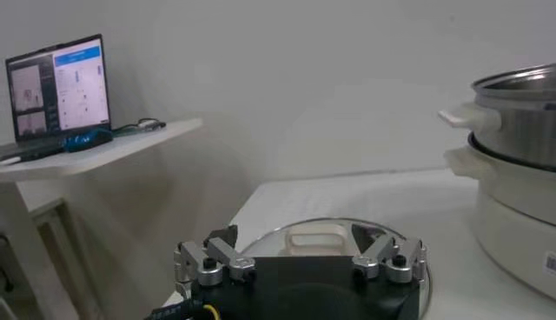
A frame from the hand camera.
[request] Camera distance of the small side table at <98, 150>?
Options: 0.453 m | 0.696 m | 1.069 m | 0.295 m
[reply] 0.453 m
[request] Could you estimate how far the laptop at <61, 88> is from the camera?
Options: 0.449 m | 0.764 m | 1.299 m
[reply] 0.764 m
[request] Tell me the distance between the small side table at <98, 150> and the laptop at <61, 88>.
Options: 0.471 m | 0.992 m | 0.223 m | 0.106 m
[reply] 0.471 m
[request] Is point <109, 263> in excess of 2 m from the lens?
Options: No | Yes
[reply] No
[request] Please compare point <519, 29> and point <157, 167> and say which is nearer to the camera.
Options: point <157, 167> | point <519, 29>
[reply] point <519, 29>
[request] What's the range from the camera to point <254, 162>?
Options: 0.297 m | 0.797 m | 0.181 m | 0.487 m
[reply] 0.797 m
